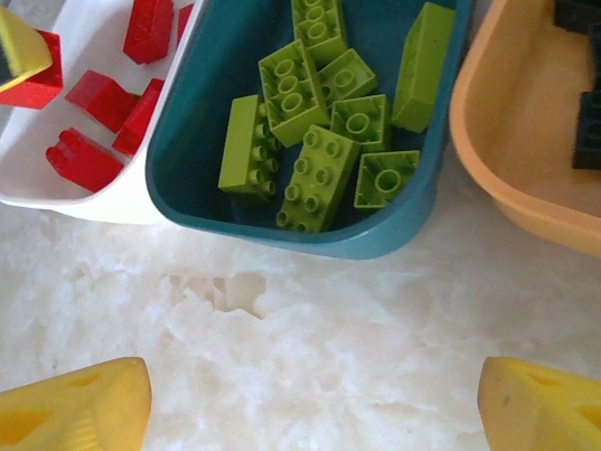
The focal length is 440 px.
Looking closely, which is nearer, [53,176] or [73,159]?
[73,159]

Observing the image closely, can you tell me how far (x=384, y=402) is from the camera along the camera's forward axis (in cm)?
21.4

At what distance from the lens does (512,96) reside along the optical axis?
0.224 metres

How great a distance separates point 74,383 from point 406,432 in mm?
168

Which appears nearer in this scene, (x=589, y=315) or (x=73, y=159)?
(x=589, y=315)

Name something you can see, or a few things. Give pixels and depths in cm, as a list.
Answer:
- orange tub (515,166): 22.0 cm
- teal tub (402,235): 21.1 cm

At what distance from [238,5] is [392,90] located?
12.1 cm

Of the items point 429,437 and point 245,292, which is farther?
point 245,292

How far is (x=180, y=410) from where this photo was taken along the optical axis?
26.1 centimetres

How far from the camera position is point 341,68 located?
0.282 metres

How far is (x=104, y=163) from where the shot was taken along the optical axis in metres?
0.348

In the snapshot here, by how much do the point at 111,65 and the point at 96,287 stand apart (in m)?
0.209

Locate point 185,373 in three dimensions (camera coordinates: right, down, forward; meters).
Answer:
(-0.069, 0.089, 0.269)

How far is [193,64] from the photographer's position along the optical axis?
10.64 inches

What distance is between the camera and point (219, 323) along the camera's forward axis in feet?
0.887

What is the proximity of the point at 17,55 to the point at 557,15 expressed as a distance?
0.274m

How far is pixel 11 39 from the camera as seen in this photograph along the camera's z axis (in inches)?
8.14

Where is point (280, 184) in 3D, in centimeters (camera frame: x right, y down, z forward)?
(-1.3, -2.7, 28.2)
